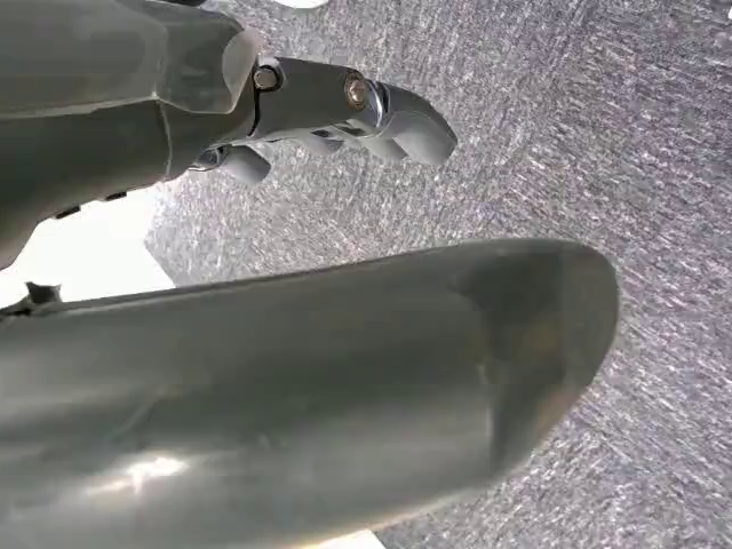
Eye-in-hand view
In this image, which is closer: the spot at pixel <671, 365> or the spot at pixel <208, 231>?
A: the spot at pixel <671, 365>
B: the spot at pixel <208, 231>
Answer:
A: the spot at pixel <671, 365>
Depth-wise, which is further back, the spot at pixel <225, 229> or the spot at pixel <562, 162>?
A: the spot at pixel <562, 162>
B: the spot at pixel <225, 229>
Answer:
B: the spot at pixel <225, 229>
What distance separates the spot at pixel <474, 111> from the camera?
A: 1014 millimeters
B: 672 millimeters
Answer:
B: 672 millimeters
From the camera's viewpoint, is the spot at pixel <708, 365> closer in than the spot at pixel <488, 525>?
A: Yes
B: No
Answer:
A: Yes
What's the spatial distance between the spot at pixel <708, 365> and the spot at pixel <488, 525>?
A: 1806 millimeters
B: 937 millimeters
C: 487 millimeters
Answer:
C: 487 millimeters
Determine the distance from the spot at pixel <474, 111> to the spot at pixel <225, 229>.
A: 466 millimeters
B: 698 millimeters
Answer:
B: 698 millimeters
